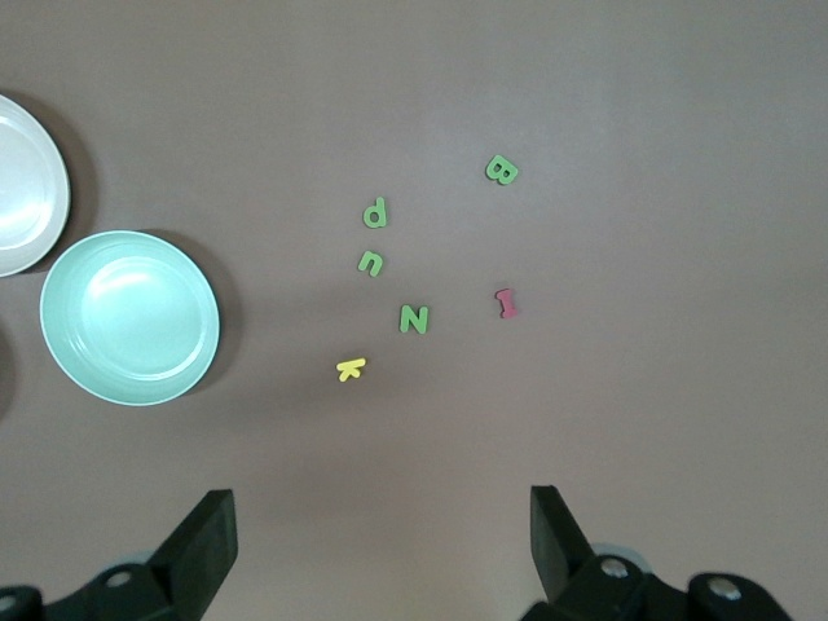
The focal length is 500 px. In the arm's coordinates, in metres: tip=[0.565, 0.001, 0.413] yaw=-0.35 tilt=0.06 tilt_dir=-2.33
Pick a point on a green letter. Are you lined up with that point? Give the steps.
Green letter: at (409, 320)
Where the gripper would land: (411, 304)
Offset right in the image ≈ -0.003 m
Offset up in the image ≈ -0.018 m
Image right, in the arm's axes = (cos(yaw), sin(yaw)) = (cos(-0.35), sin(-0.35)) = (0.939, -0.343)
Image up, in the arm's axes = (-sin(yaw), cos(yaw)) = (0.343, 0.939)
Move = offset right · image right + offset up · image up = -0.003 · (0.939, -0.343) + (-0.018) · (0.343, 0.939) = (-0.009, -0.016) m
New position = tip + move = (0.565, 0.001) + (-0.009, -0.016) = (0.556, -0.015) m
Distance to move = √((-0.009)² + (-0.016)²) = 0.018 m
Lined up (within 0.02 m)? 0.018 < 0.02, so yes
